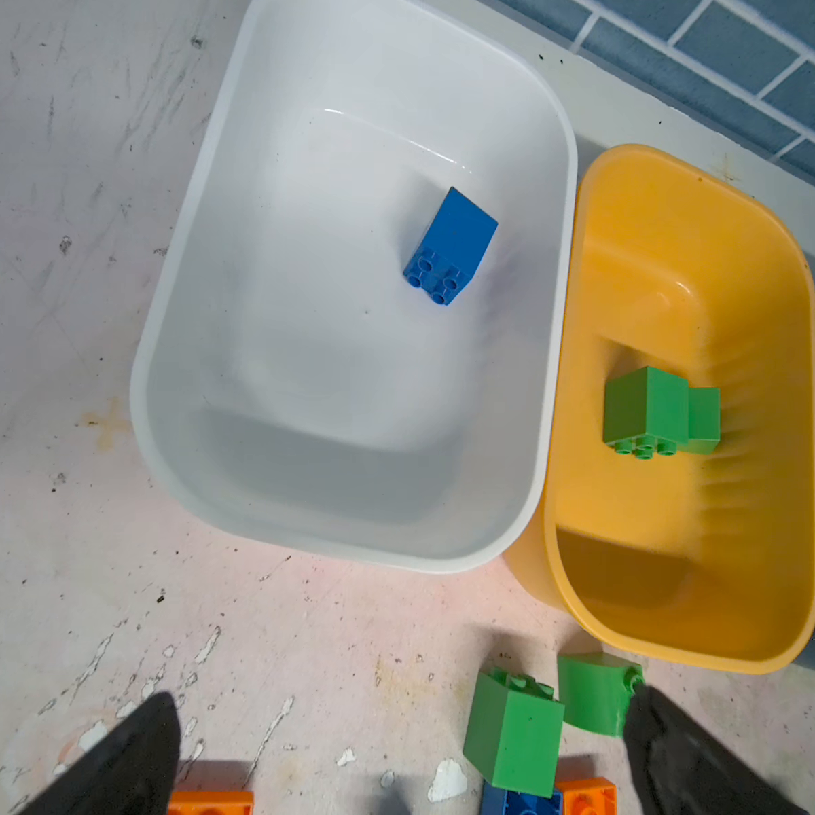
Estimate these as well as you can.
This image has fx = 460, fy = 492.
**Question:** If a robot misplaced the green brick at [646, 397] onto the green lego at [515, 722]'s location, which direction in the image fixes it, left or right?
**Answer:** Right

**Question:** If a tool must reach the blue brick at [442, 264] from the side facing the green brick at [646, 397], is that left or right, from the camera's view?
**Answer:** Right

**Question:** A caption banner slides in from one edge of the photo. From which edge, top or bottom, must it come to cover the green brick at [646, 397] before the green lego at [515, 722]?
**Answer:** Top

